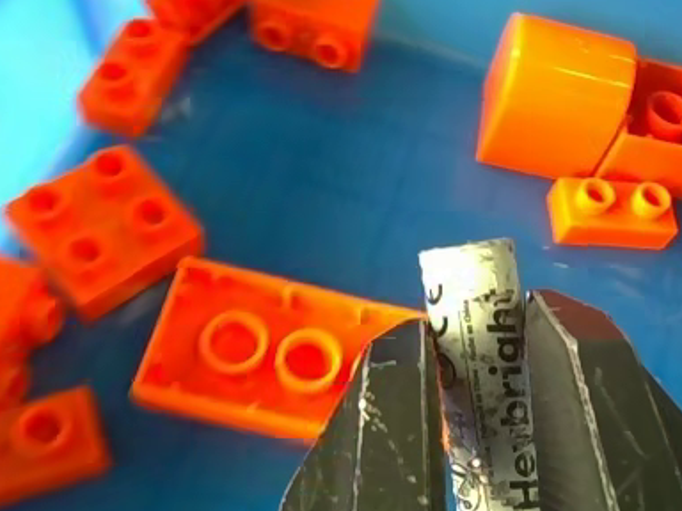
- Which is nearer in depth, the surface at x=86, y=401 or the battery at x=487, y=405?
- The battery at x=487, y=405
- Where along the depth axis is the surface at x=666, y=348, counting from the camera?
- 16.1 cm
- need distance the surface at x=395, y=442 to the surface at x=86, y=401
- 8.6 cm
